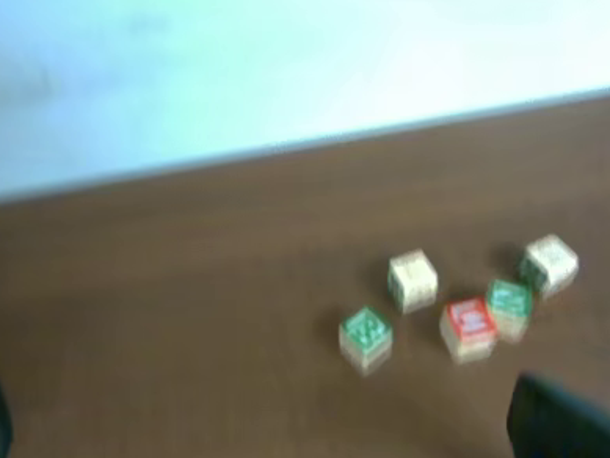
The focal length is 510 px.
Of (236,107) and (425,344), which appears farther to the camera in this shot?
(236,107)

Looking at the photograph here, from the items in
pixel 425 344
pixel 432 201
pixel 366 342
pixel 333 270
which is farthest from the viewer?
pixel 432 201

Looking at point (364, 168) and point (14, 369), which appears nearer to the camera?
point (14, 369)

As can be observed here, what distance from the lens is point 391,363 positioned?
1.356 feet

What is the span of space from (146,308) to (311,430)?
0.185 meters

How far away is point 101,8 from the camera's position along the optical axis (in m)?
0.431

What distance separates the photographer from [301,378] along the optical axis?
408mm

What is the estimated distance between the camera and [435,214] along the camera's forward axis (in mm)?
509

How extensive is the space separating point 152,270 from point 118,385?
0.116 m

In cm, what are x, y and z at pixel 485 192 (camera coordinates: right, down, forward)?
(17.9, -3.7, 52.4)

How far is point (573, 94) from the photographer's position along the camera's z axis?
611 mm

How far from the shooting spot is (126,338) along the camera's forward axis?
440mm

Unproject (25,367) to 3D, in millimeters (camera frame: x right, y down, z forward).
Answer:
(-244, 122, 425)

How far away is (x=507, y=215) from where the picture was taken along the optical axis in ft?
1.649

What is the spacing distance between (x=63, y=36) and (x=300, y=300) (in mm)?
321

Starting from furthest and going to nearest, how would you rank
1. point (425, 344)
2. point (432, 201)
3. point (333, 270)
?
point (432, 201) > point (333, 270) > point (425, 344)

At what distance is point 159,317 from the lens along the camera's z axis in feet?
1.480

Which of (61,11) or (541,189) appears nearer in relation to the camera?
(61,11)

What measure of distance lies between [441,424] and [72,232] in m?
0.399

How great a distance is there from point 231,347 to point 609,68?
51.7cm

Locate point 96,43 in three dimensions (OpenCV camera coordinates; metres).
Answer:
(-0.193, -0.172, 0.454)

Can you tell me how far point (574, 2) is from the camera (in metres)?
0.519

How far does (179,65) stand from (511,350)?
38.9 centimetres
